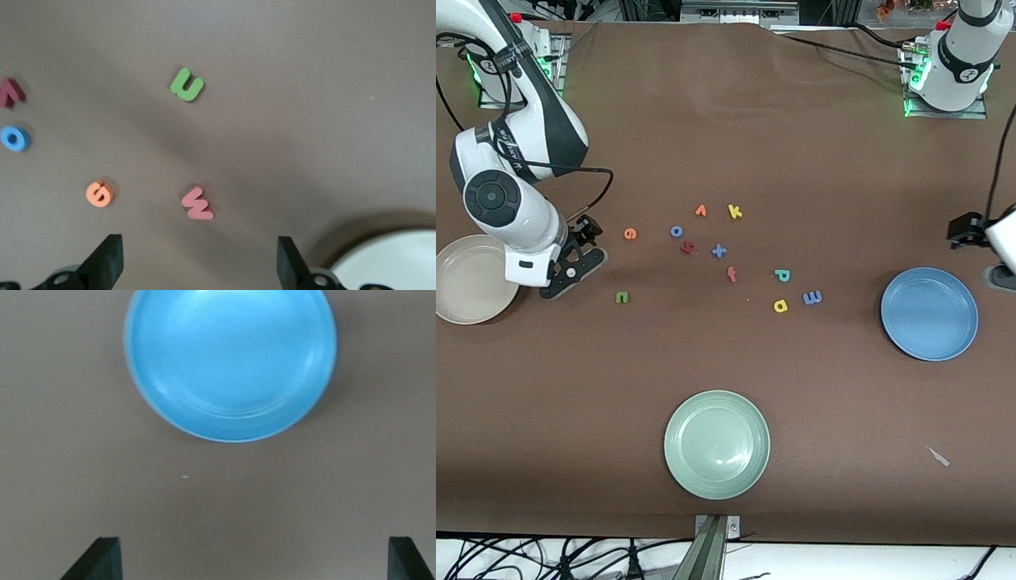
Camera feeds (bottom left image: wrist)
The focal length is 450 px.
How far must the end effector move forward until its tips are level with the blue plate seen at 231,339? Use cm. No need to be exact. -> Close to 29 cm.
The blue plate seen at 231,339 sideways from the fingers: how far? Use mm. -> Looks like 43 mm to the left.
